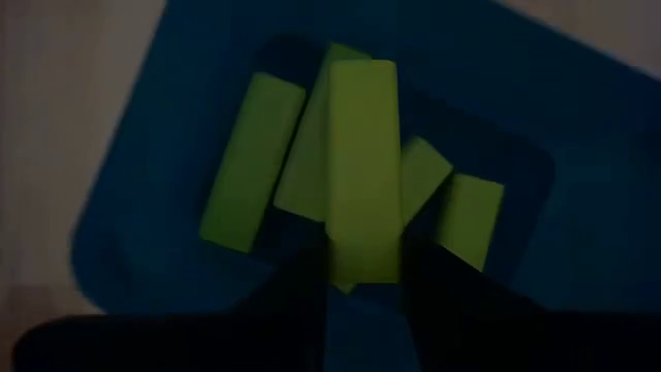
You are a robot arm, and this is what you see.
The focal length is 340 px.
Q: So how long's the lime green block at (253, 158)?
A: 7.2 cm
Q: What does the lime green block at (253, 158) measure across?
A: 2.3 cm
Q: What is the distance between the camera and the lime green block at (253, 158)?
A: 13.6 cm
